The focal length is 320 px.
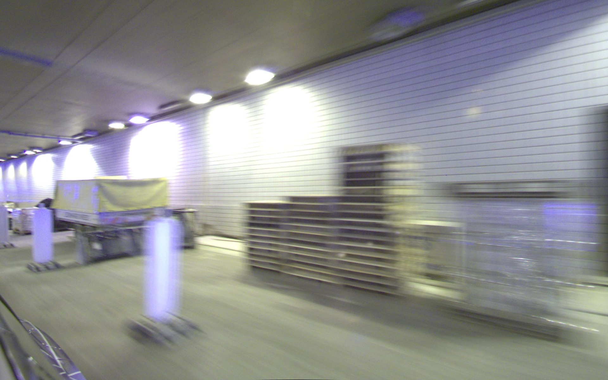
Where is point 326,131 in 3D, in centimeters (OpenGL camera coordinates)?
(64, 130, -740)

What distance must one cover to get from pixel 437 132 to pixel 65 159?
2121 centimetres

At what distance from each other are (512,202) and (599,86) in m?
2.81

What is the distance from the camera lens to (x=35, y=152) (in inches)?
800

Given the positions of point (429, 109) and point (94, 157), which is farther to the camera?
point (94, 157)

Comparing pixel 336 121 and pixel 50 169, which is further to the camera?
pixel 50 169

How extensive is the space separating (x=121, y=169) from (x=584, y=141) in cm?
1573

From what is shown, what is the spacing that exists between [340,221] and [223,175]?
5969 mm

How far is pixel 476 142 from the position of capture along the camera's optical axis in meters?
5.41

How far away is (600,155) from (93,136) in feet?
58.9

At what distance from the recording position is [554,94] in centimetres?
473

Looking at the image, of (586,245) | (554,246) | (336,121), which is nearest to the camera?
(586,245)

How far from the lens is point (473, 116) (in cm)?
542

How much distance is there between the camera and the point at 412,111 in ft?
20.1

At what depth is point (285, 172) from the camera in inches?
323

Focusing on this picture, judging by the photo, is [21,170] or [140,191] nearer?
[140,191]

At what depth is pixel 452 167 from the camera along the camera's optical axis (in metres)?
5.64

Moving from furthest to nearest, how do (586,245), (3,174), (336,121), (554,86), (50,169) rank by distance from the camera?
(3,174), (50,169), (336,121), (554,86), (586,245)

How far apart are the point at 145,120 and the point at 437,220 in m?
11.0

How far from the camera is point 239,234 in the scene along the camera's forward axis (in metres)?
9.20

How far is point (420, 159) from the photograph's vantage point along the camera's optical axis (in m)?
6.02

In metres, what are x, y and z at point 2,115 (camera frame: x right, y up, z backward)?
(-11.03, 2.64, -11.72)

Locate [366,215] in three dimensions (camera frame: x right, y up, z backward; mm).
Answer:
(1087, -422, -5088)
